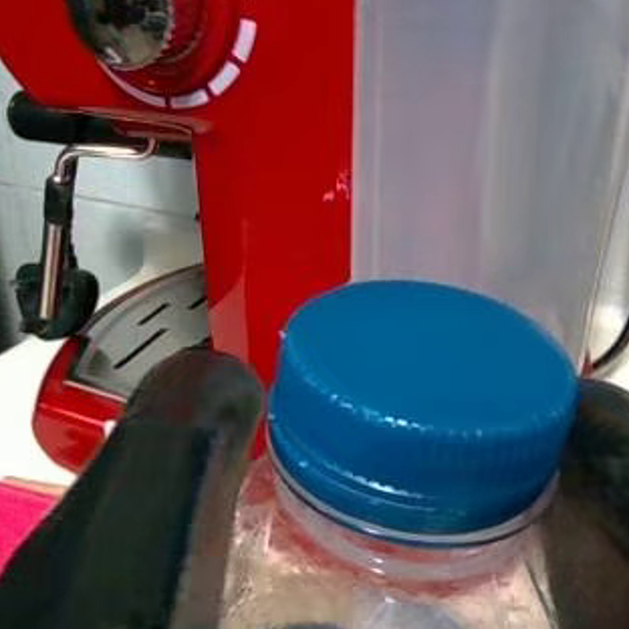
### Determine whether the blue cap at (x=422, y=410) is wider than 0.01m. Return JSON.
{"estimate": true}

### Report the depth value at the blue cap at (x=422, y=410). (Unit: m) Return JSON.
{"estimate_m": 0.077}

